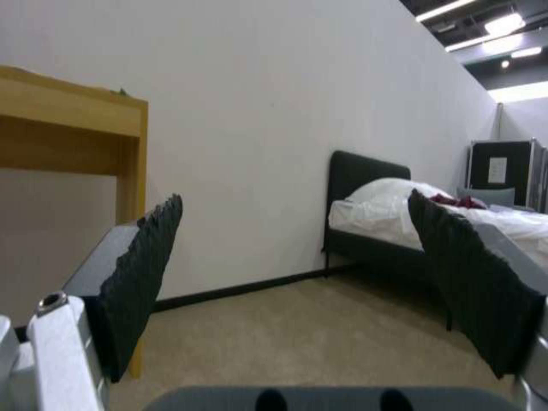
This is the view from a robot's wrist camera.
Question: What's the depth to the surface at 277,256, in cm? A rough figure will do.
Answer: about 209 centimeters

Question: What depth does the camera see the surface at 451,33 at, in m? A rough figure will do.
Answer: about 6.45 meters

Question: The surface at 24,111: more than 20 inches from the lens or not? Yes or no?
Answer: yes

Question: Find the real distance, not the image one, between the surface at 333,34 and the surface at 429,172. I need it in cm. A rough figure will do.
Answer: about 217 centimeters

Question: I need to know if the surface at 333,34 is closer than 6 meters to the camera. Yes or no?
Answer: yes

